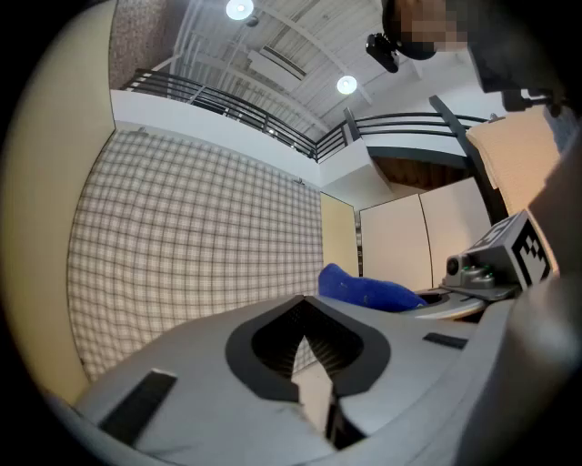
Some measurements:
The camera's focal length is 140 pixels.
Query: Estimate depth: the point at 307,117.
Result: 2.84 m
Query: Depth reading at the point at 308,168?
Result: 2.31 m
Query: In three-dimensional space, how far apart are the point at 243,226 and the point at 329,170?
Result: 2.09 m
Query: Along the viewing direction, how far away is the point at 276,219?
Result: 1.01 m
Query: distance camera the point at 329,170
Result: 2.36 m
Query: How far from the point at 269,153 is the point at 276,219?
Result: 1.32 m
Query: Is the point at 269,153 nearer the camera than the point at 254,225, or is it the reverse?
Result: the point at 254,225
Query: Checking: how far is the point at 243,226 from my camera right now?
Result: 0.83 m
